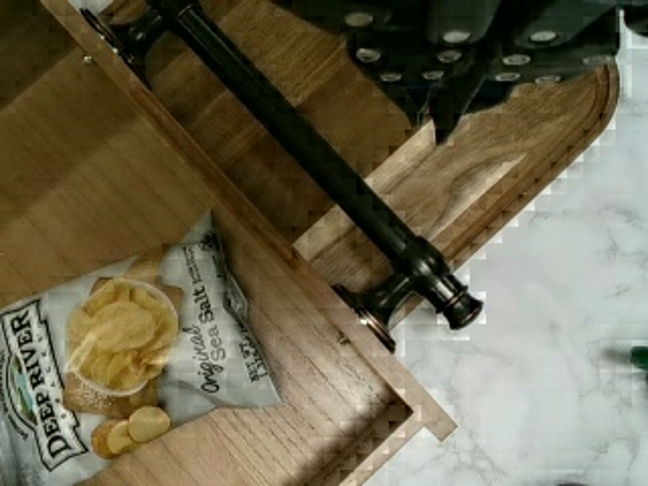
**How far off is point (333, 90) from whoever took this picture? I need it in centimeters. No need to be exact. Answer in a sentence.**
Measured from the camera, point (333, 90) is 45cm away.

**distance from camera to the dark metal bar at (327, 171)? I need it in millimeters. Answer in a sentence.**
In this image, the depth of the dark metal bar at (327, 171) is roughly 377mm.

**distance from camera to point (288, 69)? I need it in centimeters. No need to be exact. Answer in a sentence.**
Along the camera's viewing axis, point (288, 69) is 45cm out.

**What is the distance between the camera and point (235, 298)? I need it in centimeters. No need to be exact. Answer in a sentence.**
Measured from the camera, point (235, 298) is 39cm away.

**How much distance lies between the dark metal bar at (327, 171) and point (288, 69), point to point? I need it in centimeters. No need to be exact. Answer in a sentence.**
Point (288, 69) lies at a distance from the dark metal bar at (327, 171) of about 12cm.

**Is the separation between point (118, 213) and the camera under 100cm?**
yes

